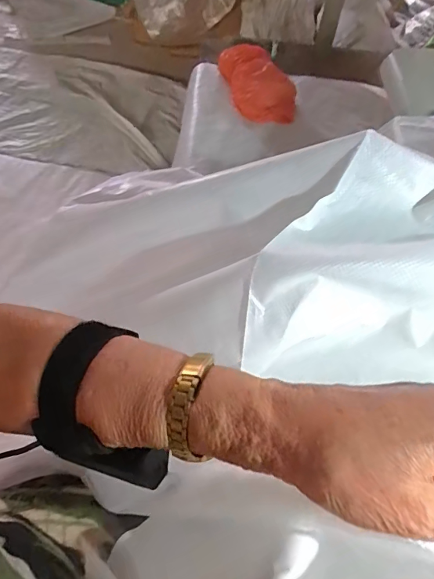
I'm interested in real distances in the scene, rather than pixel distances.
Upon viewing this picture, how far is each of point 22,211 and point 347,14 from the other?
1.524 meters

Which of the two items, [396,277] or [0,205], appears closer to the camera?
[396,277]

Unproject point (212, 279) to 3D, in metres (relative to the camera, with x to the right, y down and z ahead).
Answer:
(-0.004, -0.008, 0.343)

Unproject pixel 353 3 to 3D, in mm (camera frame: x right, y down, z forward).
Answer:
(547, -1152, 1715)

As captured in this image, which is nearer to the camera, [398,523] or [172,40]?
[398,523]

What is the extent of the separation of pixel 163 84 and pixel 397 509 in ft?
6.288

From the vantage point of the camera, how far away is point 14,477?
370 mm

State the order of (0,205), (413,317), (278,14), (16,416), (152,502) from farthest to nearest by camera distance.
(278,14), (0,205), (413,317), (152,502), (16,416)

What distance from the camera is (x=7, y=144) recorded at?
1.516m

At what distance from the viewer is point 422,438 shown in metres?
0.168

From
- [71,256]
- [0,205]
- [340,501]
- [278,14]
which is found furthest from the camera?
[278,14]

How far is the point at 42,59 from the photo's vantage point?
1915 millimetres

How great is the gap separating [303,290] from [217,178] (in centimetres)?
15.8

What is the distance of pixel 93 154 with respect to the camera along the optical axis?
156.0 centimetres

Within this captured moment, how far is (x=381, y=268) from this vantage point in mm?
288

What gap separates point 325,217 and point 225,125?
63.5 centimetres

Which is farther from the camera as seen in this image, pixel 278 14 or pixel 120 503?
pixel 278 14

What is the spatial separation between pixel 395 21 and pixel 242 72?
4.766ft

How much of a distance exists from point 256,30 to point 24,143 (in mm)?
1019

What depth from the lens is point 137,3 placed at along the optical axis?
1.818 metres

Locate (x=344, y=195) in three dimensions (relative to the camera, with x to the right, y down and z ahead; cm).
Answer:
(10.8, -8.0, 36.2)

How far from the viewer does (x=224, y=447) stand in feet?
0.614

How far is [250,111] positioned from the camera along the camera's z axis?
91.7 cm
